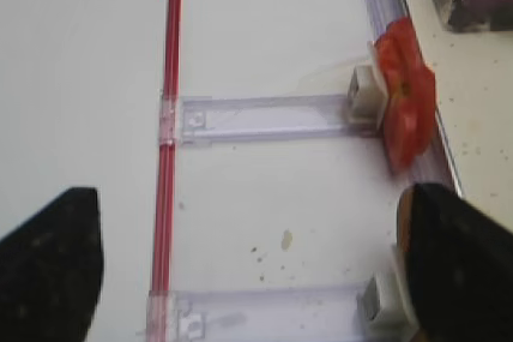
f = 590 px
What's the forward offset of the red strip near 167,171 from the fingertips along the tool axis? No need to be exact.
24 centimeters.
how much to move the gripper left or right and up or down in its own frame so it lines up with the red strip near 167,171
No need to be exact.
The gripper should go 6 centimeters to the left and 12 centimeters down.
